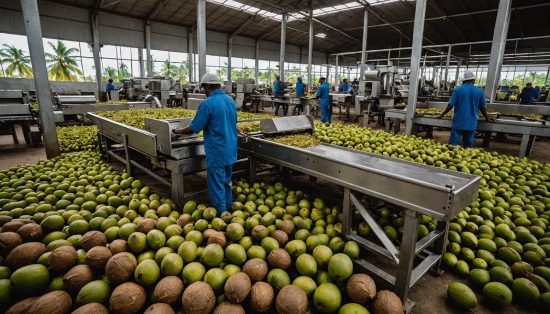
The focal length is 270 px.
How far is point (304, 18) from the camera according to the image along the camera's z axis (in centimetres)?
2030

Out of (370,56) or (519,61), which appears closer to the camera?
(519,61)

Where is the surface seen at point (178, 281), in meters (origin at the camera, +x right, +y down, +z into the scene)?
(-0.72, 0.93, 2.03)

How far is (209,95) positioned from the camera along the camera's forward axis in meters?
3.61

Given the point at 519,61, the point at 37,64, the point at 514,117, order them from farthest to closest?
1. the point at 519,61
2. the point at 514,117
3. the point at 37,64

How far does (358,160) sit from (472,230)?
144 centimetres

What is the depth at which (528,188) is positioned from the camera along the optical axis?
3750 mm

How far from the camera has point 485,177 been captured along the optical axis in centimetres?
388

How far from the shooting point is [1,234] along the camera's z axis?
2.31 m

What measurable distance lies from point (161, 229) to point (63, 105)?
8257 millimetres

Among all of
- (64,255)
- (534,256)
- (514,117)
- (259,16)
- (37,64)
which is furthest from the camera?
(259,16)

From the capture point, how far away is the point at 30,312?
1692mm

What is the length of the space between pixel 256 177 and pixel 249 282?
255cm

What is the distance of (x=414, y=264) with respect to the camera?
2.91 meters

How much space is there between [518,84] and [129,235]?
4740cm

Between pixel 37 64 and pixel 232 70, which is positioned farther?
pixel 232 70

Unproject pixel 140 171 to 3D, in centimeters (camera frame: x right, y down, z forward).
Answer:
(-299, 33, 607)

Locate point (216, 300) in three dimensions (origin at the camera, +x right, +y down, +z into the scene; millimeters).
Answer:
(-450, 1102, 2088)

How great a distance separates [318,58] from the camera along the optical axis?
3522cm

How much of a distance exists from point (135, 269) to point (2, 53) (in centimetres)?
3200

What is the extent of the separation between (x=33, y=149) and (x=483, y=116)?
1213 centimetres

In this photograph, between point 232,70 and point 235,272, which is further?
point 232,70

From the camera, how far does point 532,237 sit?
2834mm
